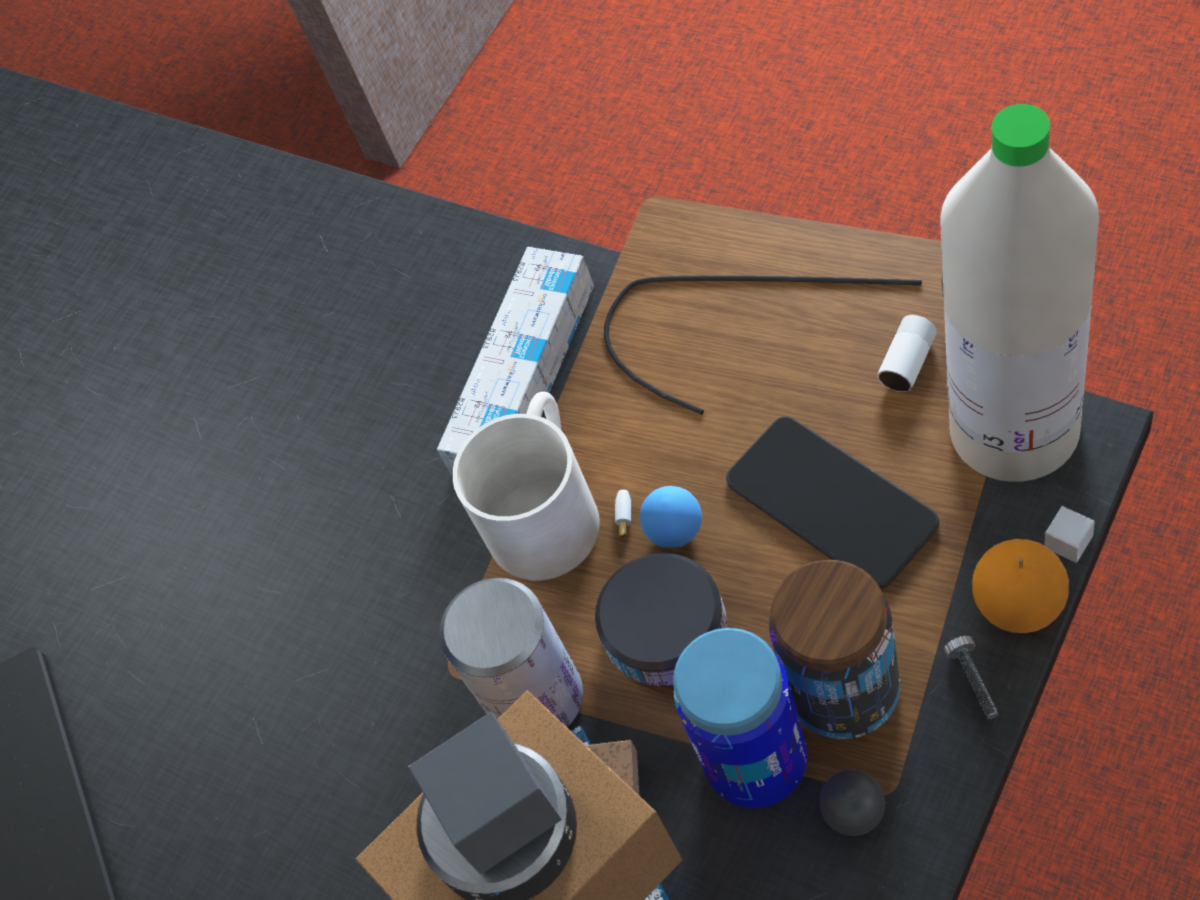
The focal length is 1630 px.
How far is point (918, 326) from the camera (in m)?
1.16
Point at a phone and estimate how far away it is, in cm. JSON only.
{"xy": [832, 500], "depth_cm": 111.9}
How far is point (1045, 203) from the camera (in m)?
0.89
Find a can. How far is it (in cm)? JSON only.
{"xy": [509, 649], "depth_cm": 98.4}
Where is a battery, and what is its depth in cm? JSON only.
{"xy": [907, 353], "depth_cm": 114.6}
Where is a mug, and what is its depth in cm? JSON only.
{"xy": [520, 482], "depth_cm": 117.7}
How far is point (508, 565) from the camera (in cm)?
113.5
